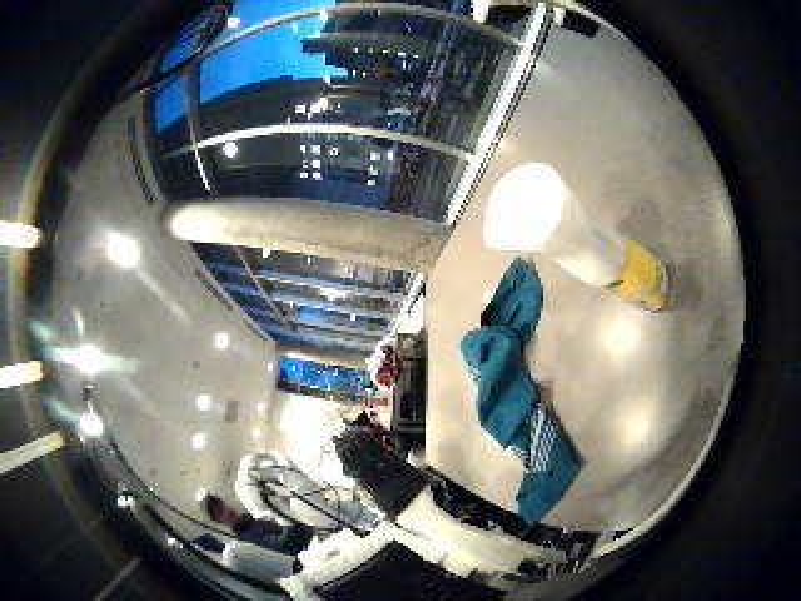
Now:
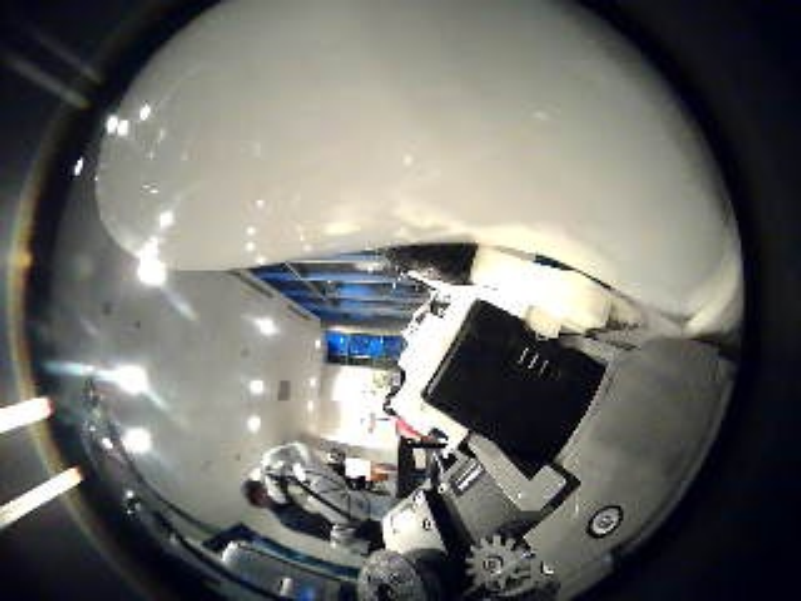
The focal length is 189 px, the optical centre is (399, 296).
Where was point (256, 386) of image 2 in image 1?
[203, 402]
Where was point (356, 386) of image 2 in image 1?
[305, 417]
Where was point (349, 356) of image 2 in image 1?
[300, 385]
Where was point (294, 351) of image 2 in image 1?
[246, 372]
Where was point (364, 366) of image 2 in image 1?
[315, 397]
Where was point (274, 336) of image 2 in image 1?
[228, 352]
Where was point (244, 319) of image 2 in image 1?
[201, 327]
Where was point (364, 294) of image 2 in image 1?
[323, 322]
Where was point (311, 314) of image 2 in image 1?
[267, 335]
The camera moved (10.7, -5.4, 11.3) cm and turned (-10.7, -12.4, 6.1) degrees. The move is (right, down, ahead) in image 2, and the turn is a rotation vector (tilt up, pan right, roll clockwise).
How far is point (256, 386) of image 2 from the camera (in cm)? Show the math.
In image 1: (203, 402)
Lens distortion: too large to triangulate
Depth ≈ 336.9 cm
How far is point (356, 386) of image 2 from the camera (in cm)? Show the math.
In image 1: (305, 417)
Lens distortion: too large to triangulate
Depth ≈ 611.4 cm
